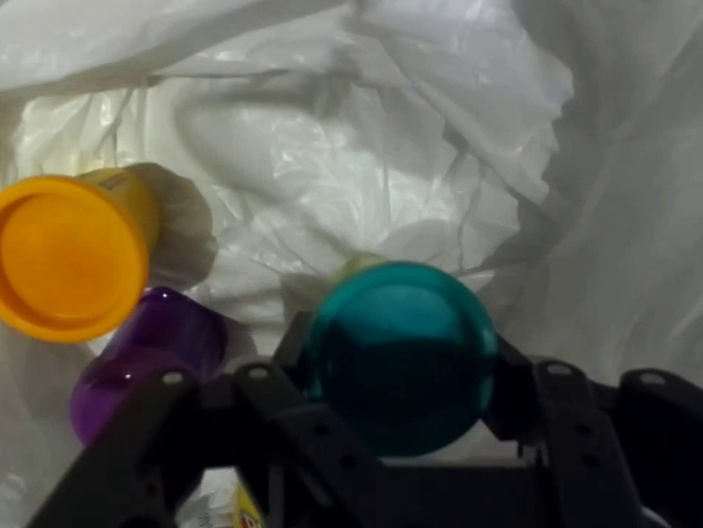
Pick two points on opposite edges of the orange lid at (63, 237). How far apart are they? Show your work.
Actual size ≈ 5.0 cm
Endpoints: (57, 175), (75, 342)
Apparent size = √((75 - 57)² + (342 - 175)²) = 168 px
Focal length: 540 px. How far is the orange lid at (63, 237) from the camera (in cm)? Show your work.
Depth = focal length × actual size / apparent size = 540 × 5.0 / 168 = 16.1 cm
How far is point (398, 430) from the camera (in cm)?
14.6
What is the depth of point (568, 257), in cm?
19.7
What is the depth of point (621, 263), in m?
0.190
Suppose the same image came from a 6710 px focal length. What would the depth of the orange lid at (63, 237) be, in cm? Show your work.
Depth = focal length × actual size / apparent size = 6710 × 5.0 / 168 = 199.7 cm
